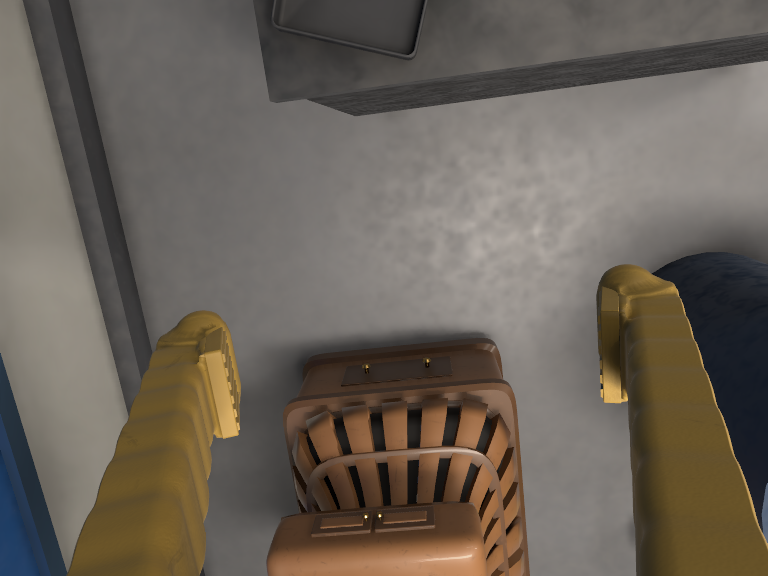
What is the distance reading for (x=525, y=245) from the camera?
1498mm

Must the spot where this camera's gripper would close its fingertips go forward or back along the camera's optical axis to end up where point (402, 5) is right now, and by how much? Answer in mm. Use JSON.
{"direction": "forward", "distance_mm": 320}

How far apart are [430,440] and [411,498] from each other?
4.57 inches

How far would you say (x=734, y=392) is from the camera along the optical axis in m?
0.99

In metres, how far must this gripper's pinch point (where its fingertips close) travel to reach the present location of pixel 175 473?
0.12

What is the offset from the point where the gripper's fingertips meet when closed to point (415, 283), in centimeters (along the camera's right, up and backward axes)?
(7.2, 3.1, -130.6)

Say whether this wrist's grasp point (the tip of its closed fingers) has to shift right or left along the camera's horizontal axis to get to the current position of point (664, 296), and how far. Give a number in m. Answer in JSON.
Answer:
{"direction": "right", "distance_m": 0.083}

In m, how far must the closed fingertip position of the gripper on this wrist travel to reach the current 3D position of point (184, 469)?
0.12

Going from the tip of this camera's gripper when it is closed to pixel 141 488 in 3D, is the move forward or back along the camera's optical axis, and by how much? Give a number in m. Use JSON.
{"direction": "back", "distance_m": 0.110}

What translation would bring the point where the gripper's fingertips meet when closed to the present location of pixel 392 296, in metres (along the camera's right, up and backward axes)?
(0.011, -0.004, -1.318)

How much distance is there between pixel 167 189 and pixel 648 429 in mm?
1549

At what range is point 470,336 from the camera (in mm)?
1567

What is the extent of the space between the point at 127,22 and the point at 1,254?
0.64 metres

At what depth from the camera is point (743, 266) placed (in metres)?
1.31

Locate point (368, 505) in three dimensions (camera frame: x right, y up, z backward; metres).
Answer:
(-0.029, -0.410, -1.098)

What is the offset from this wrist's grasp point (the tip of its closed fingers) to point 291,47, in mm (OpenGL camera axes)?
(-102, 254, -338)

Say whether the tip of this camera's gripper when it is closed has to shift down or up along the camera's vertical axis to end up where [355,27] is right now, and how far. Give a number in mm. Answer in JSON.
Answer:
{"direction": "up", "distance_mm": 269}

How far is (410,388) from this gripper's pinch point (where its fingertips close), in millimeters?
1056

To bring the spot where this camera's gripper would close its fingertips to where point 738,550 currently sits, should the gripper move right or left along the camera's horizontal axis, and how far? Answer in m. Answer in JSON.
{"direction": "right", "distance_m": 0.040}

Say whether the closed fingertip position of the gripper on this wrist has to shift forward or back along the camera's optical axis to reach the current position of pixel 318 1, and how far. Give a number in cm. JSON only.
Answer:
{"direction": "forward", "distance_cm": 32.3}
